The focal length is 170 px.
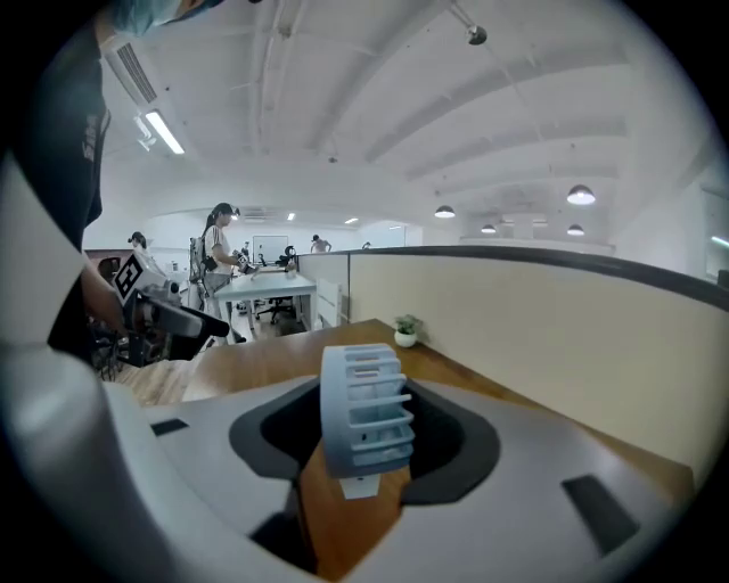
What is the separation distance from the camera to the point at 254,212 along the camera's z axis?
402.7 cm

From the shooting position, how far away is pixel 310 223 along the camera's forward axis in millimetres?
4601

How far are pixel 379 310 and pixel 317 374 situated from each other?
37.7 cm

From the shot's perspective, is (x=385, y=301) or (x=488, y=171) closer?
(x=385, y=301)

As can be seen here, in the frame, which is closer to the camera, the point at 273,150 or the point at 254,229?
the point at 273,150

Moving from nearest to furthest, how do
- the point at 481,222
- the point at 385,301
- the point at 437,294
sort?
the point at 437,294
the point at 385,301
the point at 481,222

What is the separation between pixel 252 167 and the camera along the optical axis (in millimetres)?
2908

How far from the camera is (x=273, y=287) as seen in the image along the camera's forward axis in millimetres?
1276

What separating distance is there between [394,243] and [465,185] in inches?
111.97

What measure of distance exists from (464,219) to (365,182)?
3611 mm

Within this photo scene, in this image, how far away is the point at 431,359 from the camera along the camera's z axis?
40.6 cm

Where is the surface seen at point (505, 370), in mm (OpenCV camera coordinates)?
(288, 166, 281)

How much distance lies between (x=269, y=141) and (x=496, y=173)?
530.9 centimetres

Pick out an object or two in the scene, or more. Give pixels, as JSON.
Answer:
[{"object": "fan", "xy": [365, 407]}]

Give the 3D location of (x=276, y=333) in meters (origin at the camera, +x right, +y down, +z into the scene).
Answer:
(-1.181, 0.551, 2.066)

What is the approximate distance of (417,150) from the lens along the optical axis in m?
3.273

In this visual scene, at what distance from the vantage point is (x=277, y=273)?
2.087m

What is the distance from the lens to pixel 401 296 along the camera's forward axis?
0.555 meters
